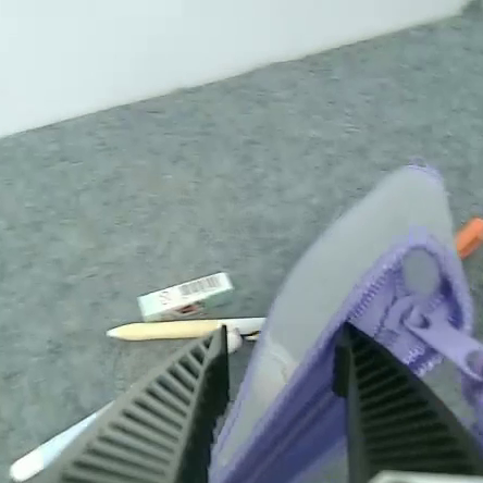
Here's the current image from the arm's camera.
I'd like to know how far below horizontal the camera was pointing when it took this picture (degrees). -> 51
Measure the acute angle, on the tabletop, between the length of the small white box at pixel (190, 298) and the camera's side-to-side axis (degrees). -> 19
